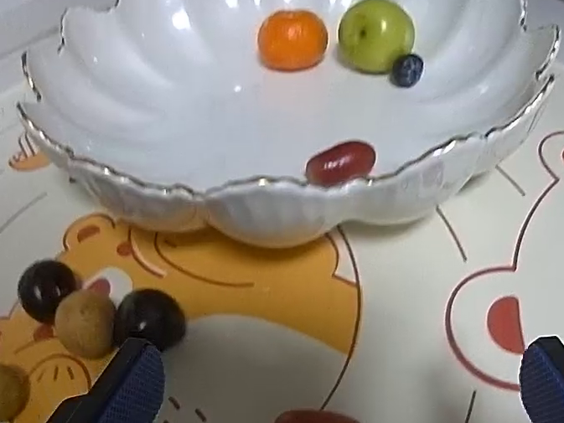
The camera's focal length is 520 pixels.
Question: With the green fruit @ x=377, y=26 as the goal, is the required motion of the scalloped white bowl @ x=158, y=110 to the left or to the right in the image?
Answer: right

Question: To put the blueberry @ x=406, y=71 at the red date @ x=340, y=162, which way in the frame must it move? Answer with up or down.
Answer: down

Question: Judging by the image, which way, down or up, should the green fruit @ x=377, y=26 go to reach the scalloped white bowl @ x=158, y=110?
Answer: down

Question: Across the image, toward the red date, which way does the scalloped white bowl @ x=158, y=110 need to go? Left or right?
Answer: right

